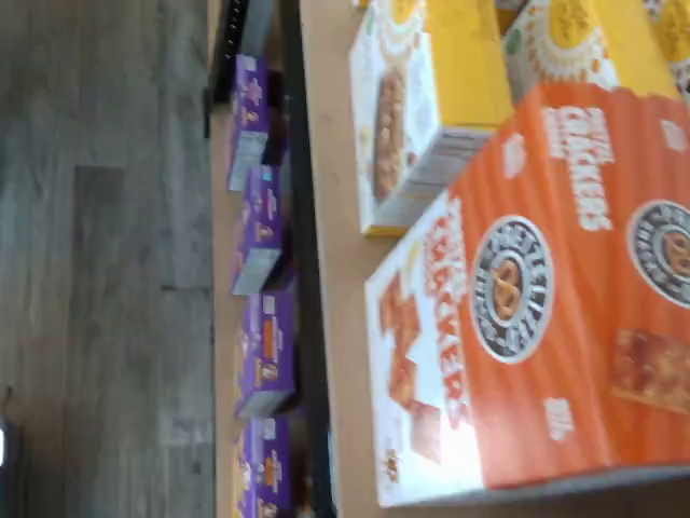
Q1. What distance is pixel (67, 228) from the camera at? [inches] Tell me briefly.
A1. Pixel (67, 228) has a depth from the camera of 43.8 inches.

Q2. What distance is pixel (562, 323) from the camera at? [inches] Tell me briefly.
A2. Pixel (562, 323) has a depth from the camera of 8.5 inches.

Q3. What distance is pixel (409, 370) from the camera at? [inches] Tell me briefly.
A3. Pixel (409, 370) has a depth from the camera of 13.3 inches.

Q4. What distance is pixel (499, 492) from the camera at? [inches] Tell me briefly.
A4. Pixel (499, 492) has a depth from the camera of 10.9 inches.

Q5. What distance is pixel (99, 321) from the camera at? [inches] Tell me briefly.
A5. Pixel (99, 321) has a depth from the camera of 42.1 inches.

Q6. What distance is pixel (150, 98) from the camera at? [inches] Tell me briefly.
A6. Pixel (150, 98) has a depth from the camera of 49.6 inches.

